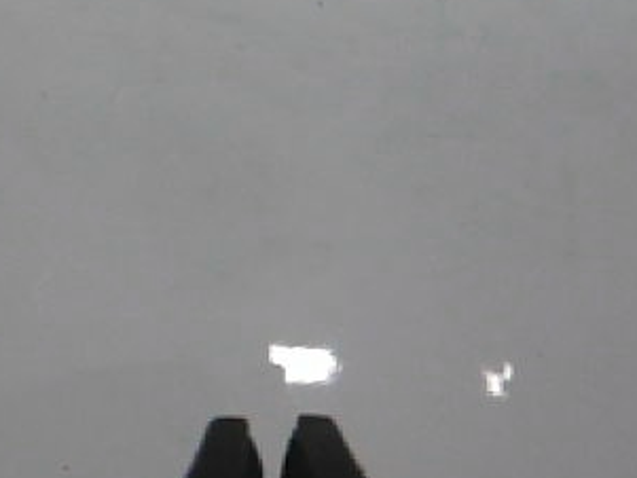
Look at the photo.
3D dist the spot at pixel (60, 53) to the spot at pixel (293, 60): 2 inches
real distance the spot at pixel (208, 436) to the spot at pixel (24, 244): 5 inches
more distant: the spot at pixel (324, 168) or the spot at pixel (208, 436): the spot at pixel (324, 168)
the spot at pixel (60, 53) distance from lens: 9 inches
